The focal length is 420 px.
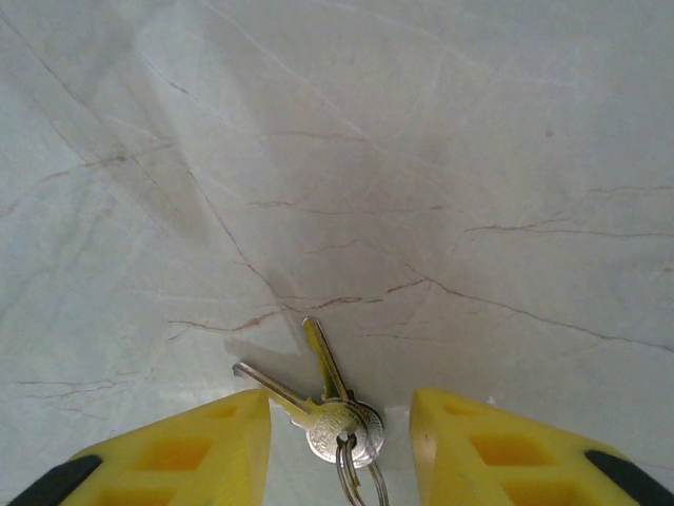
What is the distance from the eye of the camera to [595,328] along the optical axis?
0.323 ft

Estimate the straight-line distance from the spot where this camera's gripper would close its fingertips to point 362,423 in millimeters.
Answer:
19

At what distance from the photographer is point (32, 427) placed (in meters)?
0.12

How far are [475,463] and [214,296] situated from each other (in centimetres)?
7.4

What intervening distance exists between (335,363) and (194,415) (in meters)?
0.04

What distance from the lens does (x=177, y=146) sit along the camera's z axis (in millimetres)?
103

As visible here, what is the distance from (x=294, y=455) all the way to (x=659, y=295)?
0.10 meters

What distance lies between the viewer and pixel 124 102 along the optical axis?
0.10 meters

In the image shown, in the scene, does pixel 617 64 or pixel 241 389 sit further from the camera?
pixel 241 389

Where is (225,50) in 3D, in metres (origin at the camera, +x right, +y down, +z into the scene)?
(-0.025, -0.048, 0.098)

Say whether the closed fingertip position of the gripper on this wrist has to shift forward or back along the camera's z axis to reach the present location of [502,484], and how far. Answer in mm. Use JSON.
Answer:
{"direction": "back", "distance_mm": 36}

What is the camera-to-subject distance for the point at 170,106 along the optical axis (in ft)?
0.33

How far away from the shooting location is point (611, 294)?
0.10 metres

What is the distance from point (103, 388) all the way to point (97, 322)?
0.02m

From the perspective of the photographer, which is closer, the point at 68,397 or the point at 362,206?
the point at 362,206

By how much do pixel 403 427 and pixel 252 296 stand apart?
0.05 m

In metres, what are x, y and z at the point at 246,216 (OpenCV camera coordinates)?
(-0.021, -0.009, 0.104)

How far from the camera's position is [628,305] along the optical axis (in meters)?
0.10

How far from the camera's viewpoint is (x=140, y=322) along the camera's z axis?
0.11 meters

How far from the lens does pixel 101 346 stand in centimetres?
11.6

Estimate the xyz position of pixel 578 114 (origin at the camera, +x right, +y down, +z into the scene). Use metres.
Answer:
(0.055, -0.031, 0.091)

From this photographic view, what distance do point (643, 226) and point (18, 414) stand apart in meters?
0.18

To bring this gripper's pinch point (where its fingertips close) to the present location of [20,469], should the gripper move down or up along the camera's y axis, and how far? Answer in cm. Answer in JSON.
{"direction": "down", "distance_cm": 3.1}

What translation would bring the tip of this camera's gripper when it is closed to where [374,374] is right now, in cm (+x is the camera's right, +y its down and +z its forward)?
(0.9, -0.4, 1.5)
